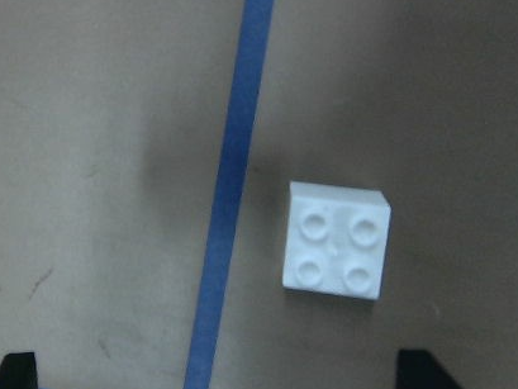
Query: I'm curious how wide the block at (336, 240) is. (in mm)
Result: Somewhere near 32 millimetres.
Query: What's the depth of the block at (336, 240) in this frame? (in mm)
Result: Maybe 196 millimetres.
